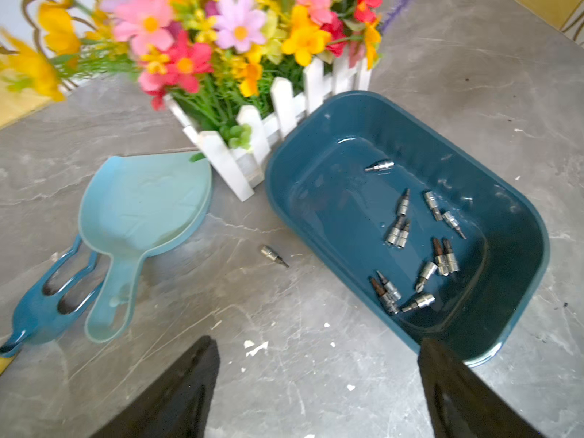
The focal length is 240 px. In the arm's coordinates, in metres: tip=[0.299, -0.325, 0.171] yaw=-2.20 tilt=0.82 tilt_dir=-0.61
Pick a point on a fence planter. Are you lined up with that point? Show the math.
Fence planter: pixel (238, 165)
Going straight down, the gripper lands at: (318, 325)
Offset right in the picture ~ -0.079 m
Offset up in the picture ~ 0.142 m
Picture right, in the arm's axes = (cos(yaw), sin(yaw)) = (cos(-2.20), sin(-2.20)) = (-0.589, -0.808)
Picture up, in the arm's axes = (-sin(yaw), cos(yaw)) = (0.808, -0.589)
Move = offset right * picture right + offset up * picture up = -0.079 * (-0.589, -0.808) + 0.142 * (0.808, -0.589) = (0.161, -0.020) m
New position = tip + move = (0.299, -0.325) + (0.161, -0.020) = (0.460, -0.345) m
Length of the move = sqrt(0.161**2 + (-0.020)**2) = 0.162 m
Lined up (within 0.02 m)? 0.162 >= 0.02, so no
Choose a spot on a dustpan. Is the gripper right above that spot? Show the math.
Dustpan: pixel (146, 201)
Going straight down, the gripper lands at: (318, 325)
Offset right in the picture ~ -0.210 m
Offset up in the picture ~ 0.130 m
Picture right, in the arm's axes = (cos(yaw), sin(yaw)) = (cos(-2.20), sin(-2.20)) = (-0.589, -0.808)
Picture up, in the arm's axes = (-sin(yaw), cos(yaw)) = (0.808, -0.589)
Move = offset right * picture right + offset up * picture up = -0.210 * (-0.589, -0.808) + 0.130 * (0.808, -0.589) = (0.229, 0.093) m
New position = tip + move = (0.299, -0.325) + (0.229, 0.093) = (0.528, -0.232) m
Length of the move = sqrt(0.229**2 + 0.093**2) = 0.247 m
Lined up (within 0.02 m)? 0.247 >= 0.02, so no
